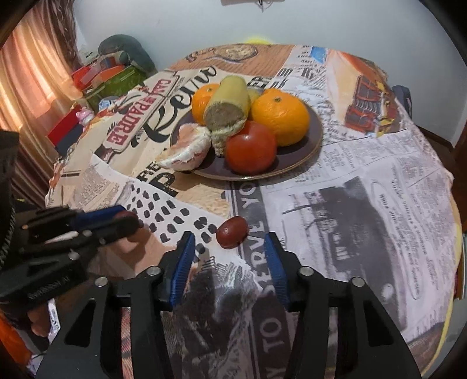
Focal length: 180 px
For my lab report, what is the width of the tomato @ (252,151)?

5.1cm

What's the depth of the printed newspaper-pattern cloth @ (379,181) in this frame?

14.4cm

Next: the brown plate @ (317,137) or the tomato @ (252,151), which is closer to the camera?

the tomato

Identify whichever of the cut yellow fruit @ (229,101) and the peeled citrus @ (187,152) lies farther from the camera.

the peeled citrus

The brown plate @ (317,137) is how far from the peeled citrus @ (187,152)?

14.0cm

